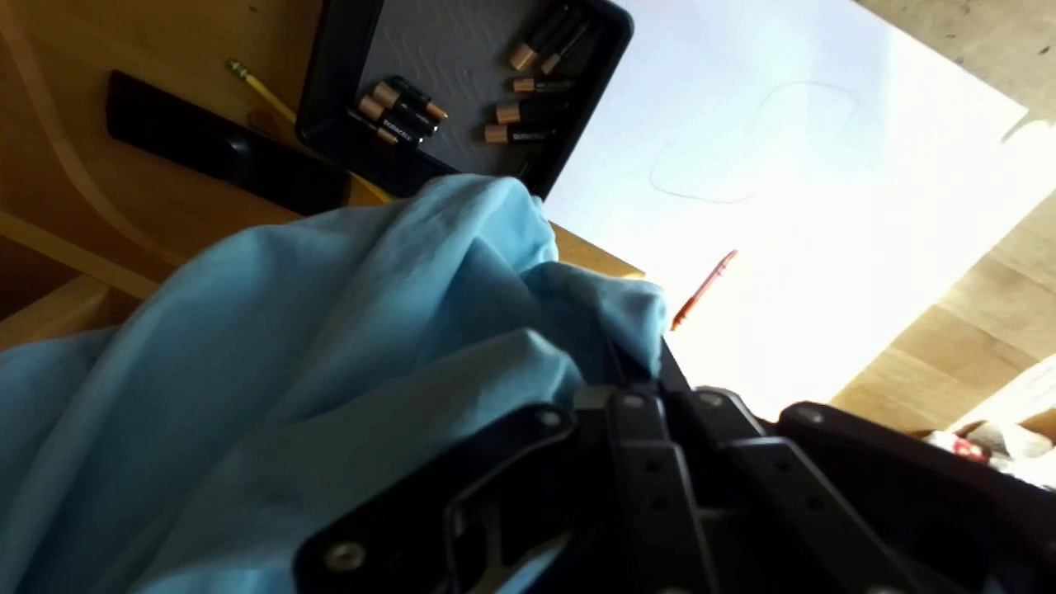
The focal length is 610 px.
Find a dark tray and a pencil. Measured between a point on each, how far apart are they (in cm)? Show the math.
Dark tray: at (438, 42), depth ≈ 40.5 cm
Pencil: at (723, 262), depth ≈ 44.9 cm
Gap in the image plane ≈ 25.1 cm
Depth gap = 44.9 − 40.5 = 4.4 cm
Distance = √(gap in the image plane² + depth gap²) = √(25.1² + 4.4²) = 25.5 cm
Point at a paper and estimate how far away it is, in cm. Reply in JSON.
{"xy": [789, 141], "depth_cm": 39.8}
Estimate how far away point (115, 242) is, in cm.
52.9
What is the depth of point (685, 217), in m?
0.437
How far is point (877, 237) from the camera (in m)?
0.419
